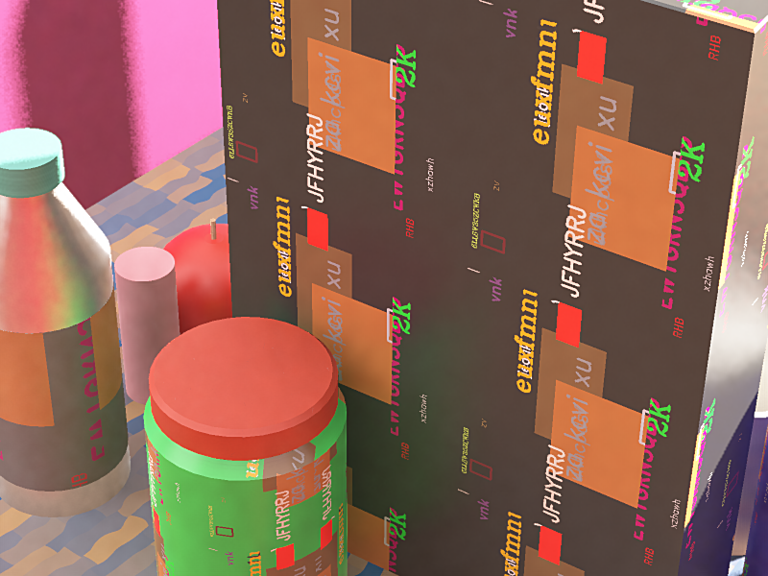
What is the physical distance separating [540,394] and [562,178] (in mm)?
93

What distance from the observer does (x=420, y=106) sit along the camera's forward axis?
2.077ft

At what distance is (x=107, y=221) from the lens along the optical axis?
977 millimetres

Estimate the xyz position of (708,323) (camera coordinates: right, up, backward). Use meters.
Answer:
(0.106, -0.011, -0.612)

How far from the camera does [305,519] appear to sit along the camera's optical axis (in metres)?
0.694

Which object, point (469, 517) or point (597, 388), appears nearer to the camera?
point (597, 388)

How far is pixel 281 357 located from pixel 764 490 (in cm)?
18.9

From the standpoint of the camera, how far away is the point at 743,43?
1.808ft

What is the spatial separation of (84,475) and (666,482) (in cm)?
26.1

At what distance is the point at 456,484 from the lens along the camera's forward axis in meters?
0.721

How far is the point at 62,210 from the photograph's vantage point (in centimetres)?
73.0

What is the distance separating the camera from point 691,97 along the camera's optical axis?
1.872 ft

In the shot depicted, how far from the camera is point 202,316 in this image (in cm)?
85.3

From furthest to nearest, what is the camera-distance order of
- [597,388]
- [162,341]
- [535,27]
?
[162,341]
[597,388]
[535,27]

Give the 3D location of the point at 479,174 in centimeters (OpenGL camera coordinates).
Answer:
(3.2, 3.9, -63.4)

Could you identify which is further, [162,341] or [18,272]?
[162,341]

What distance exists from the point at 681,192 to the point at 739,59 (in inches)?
2.12
